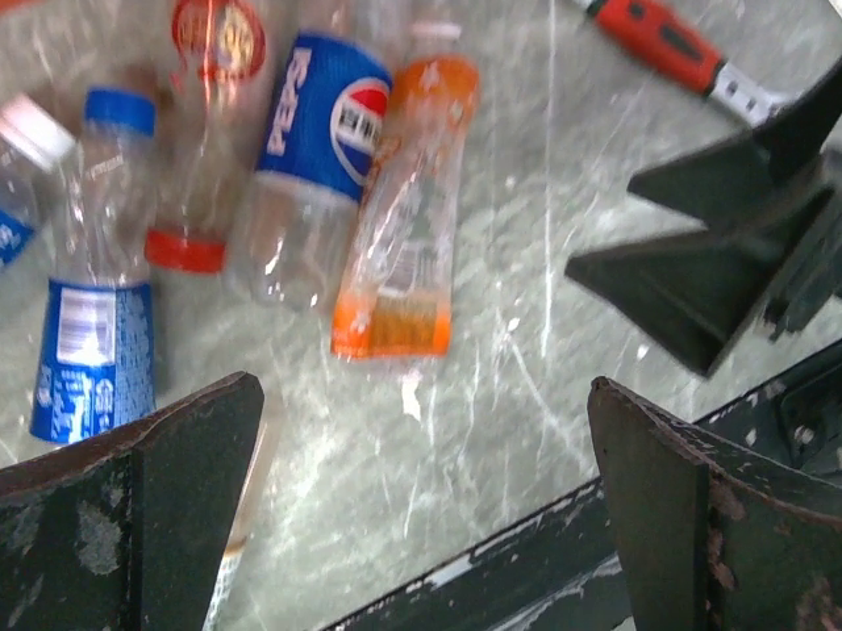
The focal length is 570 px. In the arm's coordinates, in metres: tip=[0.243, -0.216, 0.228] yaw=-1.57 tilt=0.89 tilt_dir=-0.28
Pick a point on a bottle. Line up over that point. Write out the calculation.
Bottle: pixel (290, 237)
Where the gripper would land: (337, 338)
Error right in the image ≈ -0.024 m
Error up in the image ≈ 0.053 m
Image right, in the arm's axes = (cos(yaw), sin(yaw)) = (cos(-1.57), sin(-1.57)) = (0.001, -1.000)
Image up, in the arm's axes = (-sin(yaw), cos(yaw)) = (1.000, 0.001)
Move = error right × image right + error up × image up = -0.024 × (0.001, -1.000) + 0.053 × (1.000, 0.001) = (0.053, 0.024) m
Target = tip + move = (0.243, -0.216) + (0.053, 0.024) = (0.296, -0.192) m
Length of the move = √(0.053² + 0.024²) = 0.058 m
Lined up before the move (within 0.02 m)? 0.058 ≥ 0.02, so no
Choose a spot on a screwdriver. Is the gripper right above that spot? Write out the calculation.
Screwdriver: pixel (642, 25)
Where the gripper would land: (337, 338)
Error right in the image ≈ 0.207 m
Error up in the image ≈ 0.206 m
Image right, in the arm's axes = (cos(yaw), sin(yaw)) = (cos(-1.57), sin(-1.57)) = (0.001, -1.000)
Image up, in the arm's axes = (-sin(yaw), cos(yaw)) = (1.000, 0.001)
Move = error right × image right + error up × image up = 0.207 × (0.001, -1.000) + 0.206 × (1.000, 0.001) = (0.206, -0.207) m
Target = tip + move = (0.243, -0.216) + (0.206, -0.207) = (0.449, -0.423) m
Length of the move = √(0.206² + (-0.207)²) = 0.292 m
Lined up (within 0.02 m)? 0.292 ≥ 0.02, so no
